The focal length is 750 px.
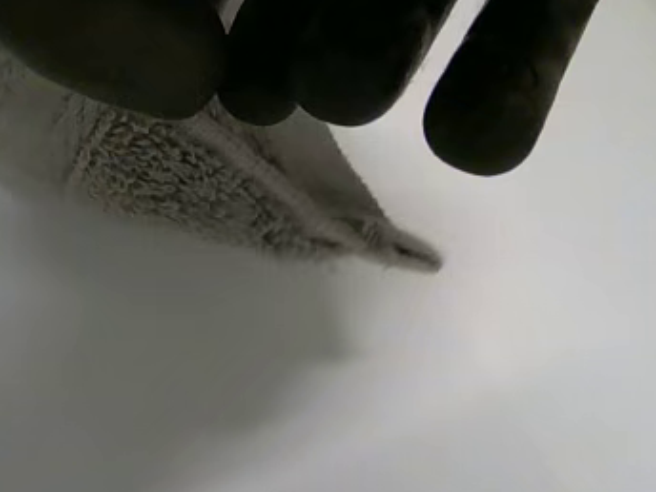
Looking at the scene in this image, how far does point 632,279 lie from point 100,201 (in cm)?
18.8

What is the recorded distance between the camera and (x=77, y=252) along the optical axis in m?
0.14

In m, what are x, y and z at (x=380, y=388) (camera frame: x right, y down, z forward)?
(0.011, 0.030, 0.165)

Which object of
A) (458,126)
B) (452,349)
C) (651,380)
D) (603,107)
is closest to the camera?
(458,126)

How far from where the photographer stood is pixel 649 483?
0.21m

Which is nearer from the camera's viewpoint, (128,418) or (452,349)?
(128,418)

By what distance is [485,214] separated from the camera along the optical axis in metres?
0.23

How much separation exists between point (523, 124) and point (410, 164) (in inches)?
4.57

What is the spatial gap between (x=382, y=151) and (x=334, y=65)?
11.3cm

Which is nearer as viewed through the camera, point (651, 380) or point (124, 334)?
point (124, 334)

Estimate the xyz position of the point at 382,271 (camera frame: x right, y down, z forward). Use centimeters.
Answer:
(1.3, 0.6, 18.5)

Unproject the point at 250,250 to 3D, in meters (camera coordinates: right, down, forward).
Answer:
(-0.016, 0.001, 0.159)

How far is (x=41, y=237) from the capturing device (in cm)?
13.3

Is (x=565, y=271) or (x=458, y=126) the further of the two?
(x=565, y=271)

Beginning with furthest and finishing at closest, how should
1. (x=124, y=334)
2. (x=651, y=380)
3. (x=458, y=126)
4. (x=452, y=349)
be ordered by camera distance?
(x=651, y=380) → (x=452, y=349) → (x=124, y=334) → (x=458, y=126)

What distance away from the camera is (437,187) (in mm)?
222

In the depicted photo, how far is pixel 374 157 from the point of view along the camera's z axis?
8.42 inches

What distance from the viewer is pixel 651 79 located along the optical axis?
16.44 inches

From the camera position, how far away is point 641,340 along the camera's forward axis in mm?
243

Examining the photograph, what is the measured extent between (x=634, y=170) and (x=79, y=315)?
26.1 cm

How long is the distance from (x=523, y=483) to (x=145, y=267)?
9.8 centimetres

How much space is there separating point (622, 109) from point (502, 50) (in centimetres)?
28.5

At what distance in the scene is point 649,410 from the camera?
22.5 cm
